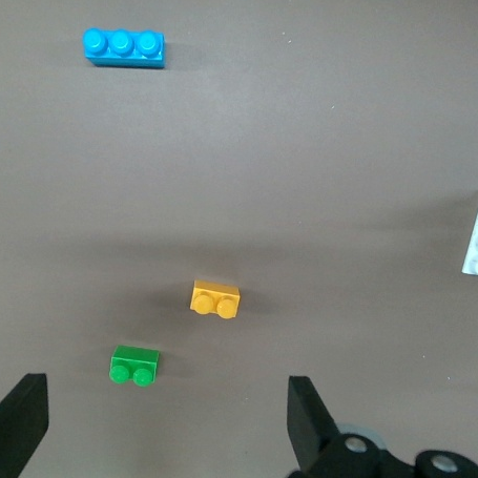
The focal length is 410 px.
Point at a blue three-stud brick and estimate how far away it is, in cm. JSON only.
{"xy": [109, 47], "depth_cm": 48.4}
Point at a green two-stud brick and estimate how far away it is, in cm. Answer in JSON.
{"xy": [132, 362], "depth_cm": 55.6}
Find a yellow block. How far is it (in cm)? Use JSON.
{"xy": [211, 298], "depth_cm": 53.6}
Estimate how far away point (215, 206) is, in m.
0.557
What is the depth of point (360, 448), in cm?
10.1
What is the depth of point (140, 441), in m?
0.622
